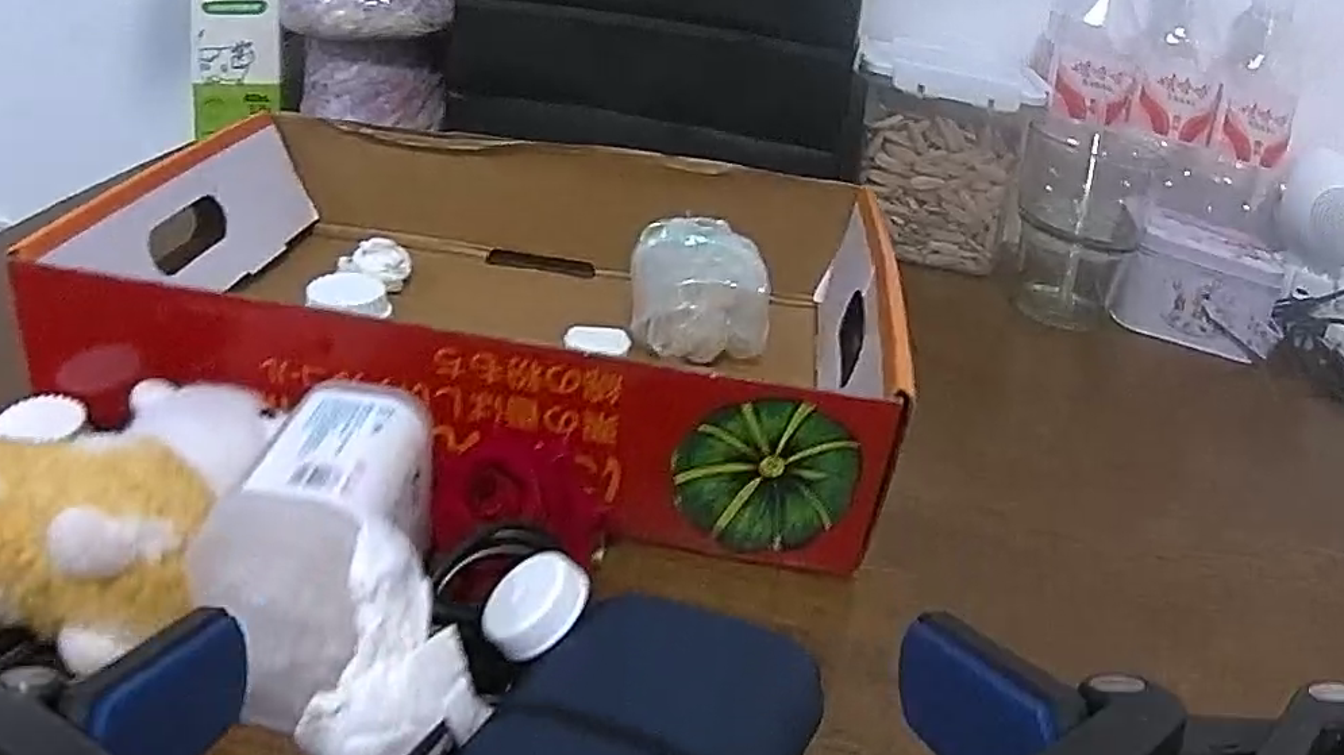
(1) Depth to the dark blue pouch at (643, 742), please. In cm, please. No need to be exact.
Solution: 21 cm
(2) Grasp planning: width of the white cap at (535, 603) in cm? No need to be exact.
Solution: 3 cm
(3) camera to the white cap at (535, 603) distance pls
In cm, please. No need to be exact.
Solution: 26 cm
